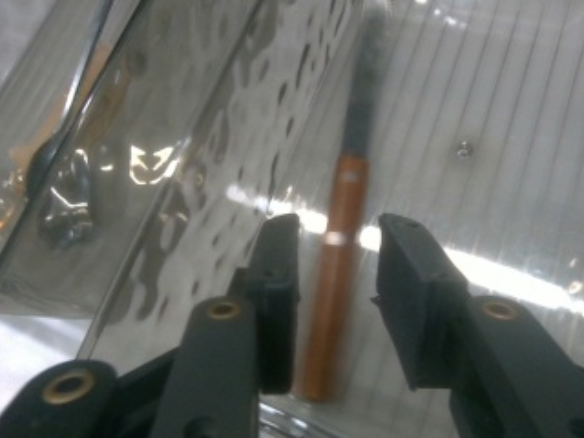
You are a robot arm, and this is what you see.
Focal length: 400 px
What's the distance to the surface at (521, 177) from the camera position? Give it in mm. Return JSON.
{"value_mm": 165}
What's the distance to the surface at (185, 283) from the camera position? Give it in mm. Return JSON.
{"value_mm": 133}
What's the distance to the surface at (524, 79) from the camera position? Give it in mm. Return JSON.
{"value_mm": 177}
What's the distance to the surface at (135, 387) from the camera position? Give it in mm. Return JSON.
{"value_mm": 64}
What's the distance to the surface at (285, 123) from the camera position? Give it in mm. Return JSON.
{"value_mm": 169}
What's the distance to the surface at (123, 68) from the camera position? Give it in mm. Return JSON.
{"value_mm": 133}
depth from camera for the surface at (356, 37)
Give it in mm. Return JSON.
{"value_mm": 201}
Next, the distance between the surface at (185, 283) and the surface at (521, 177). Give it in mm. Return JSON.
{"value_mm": 142}
